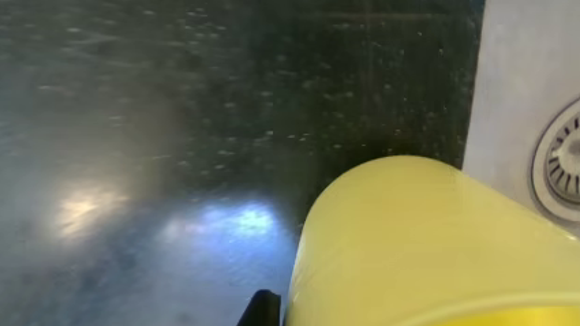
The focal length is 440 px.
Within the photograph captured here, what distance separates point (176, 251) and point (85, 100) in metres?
0.053

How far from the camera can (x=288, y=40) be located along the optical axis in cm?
12.5

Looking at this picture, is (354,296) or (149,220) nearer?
(354,296)

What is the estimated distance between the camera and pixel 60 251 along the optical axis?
0.131m

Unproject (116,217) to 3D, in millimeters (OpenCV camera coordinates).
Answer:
(-53, 17, 131)

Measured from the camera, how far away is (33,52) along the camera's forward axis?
11.5 centimetres

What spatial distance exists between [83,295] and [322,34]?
0.357 ft

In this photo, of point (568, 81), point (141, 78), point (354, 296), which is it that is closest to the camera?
point (354, 296)

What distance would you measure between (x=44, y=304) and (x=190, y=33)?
0.097m

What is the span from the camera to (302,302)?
8.3 centimetres

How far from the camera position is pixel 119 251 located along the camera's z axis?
5.27 inches

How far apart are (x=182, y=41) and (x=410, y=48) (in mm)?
64

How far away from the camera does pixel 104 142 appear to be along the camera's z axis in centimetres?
12.4

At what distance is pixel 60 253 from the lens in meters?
0.131

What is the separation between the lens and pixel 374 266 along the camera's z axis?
75mm

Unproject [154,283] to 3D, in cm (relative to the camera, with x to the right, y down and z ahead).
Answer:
(-4.4, 3.9, 13.8)

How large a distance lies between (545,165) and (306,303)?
10.7 cm

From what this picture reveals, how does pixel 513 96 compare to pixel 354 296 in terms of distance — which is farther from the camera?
pixel 513 96

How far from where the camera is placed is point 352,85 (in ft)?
0.430

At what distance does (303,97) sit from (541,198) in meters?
0.087

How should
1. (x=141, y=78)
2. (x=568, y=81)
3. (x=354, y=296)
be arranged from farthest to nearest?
1. (x=568, y=81)
2. (x=141, y=78)
3. (x=354, y=296)

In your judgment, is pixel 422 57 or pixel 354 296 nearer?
pixel 354 296

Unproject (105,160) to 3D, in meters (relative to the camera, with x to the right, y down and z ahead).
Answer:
(-0.054, -0.001, 0.125)
